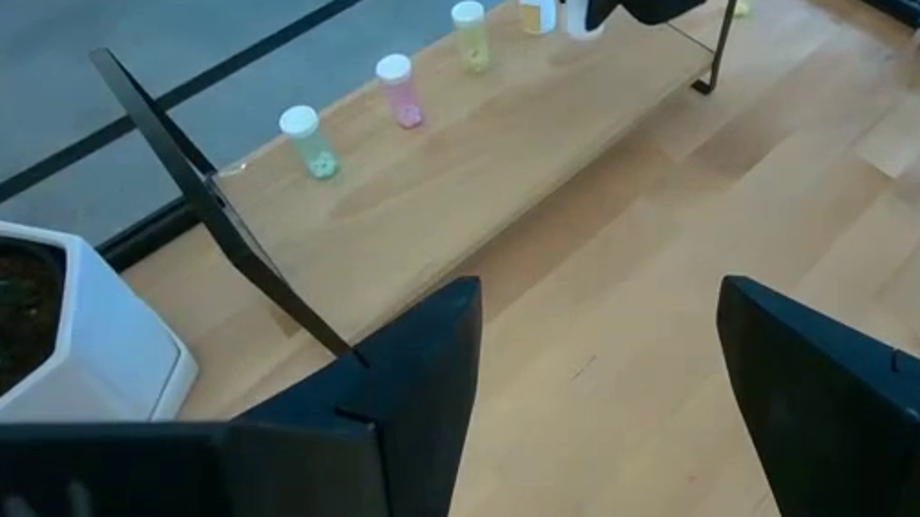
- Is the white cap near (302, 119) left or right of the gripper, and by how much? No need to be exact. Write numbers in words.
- Left by nineteen centimetres
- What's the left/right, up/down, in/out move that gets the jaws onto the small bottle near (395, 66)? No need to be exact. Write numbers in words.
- Left by thirteen centimetres, up by zero centimetres, forward by thirty-seven centimetres
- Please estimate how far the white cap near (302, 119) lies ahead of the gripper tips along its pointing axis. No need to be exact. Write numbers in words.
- Thirty-three centimetres
